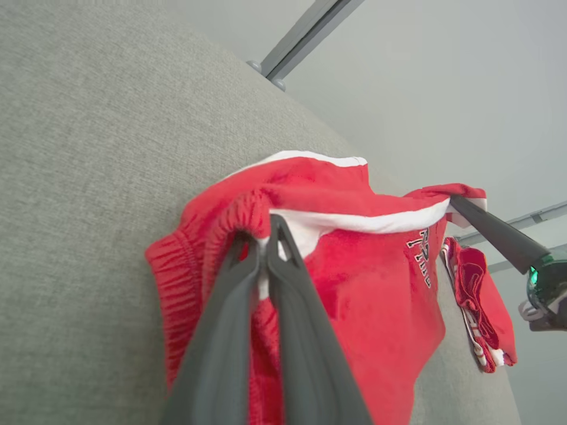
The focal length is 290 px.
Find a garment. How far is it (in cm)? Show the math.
Location: (487, 319)
Endpoints: (462, 248), (502, 365)
Size in pixels = √((502 − 462)² + (365 − 248)²) = 124 px
True size ≈ 15.6 cm
Depth = focal length × true size ÷ size in pixels = 290 × 15.6 ÷ 124 = 36.5 cm
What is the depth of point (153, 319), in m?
0.131
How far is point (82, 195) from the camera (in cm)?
13.4
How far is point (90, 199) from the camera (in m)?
0.135
